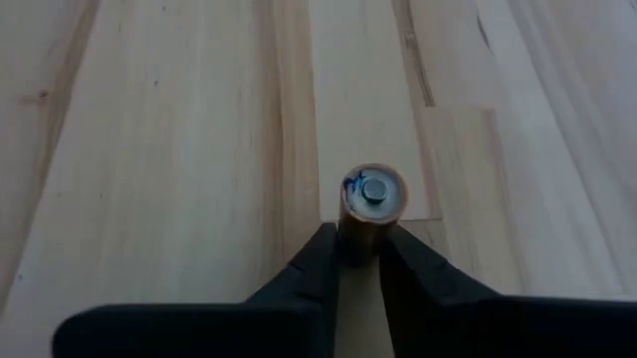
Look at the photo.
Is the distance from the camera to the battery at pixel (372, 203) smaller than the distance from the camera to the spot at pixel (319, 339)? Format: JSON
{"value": false}

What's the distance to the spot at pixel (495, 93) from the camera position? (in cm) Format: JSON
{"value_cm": 15.0}

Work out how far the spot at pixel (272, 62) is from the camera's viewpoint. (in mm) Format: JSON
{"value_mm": 141}

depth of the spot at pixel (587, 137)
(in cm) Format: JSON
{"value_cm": 14.6}

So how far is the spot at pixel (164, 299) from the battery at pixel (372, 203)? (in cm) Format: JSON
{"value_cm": 7.0}

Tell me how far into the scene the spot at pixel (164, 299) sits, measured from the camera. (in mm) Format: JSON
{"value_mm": 97}

